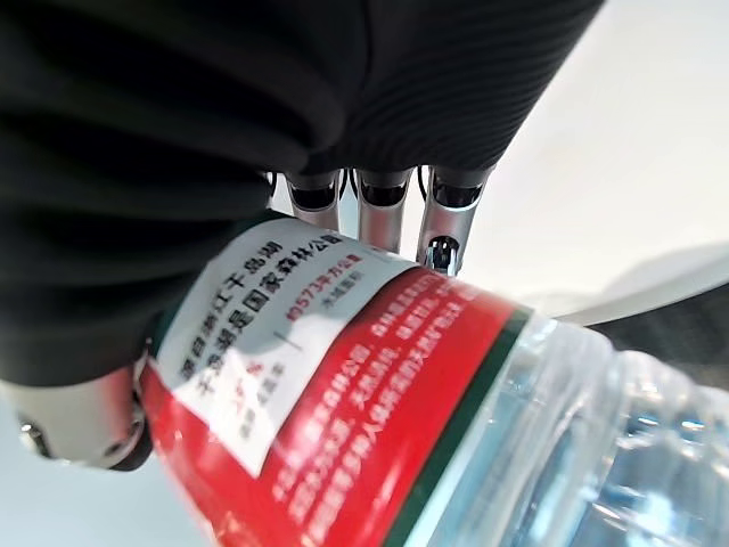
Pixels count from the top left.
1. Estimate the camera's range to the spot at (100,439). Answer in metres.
0.077 m.
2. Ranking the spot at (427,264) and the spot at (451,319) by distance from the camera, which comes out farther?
The spot at (427,264).
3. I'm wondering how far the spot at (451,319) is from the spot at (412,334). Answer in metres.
0.009 m.
